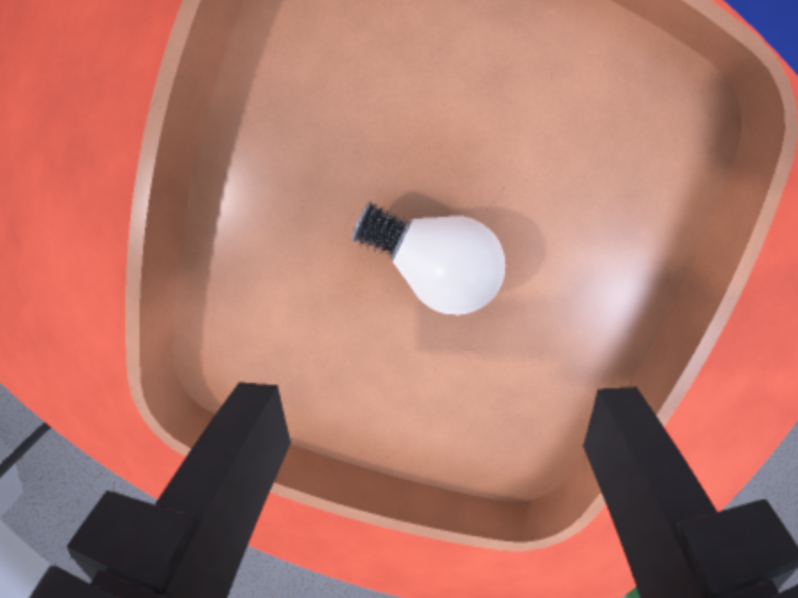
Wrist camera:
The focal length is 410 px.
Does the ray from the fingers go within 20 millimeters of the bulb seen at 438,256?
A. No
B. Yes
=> A. No
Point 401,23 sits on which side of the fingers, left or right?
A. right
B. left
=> B. left
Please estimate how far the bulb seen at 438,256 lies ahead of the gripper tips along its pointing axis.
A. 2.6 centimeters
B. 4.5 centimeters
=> A. 2.6 centimeters
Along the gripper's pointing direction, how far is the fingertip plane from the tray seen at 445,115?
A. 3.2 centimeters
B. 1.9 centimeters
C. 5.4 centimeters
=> C. 5.4 centimeters
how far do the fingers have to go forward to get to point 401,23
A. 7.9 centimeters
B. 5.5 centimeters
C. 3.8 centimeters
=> B. 5.5 centimeters
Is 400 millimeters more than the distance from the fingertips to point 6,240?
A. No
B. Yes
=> B. Yes
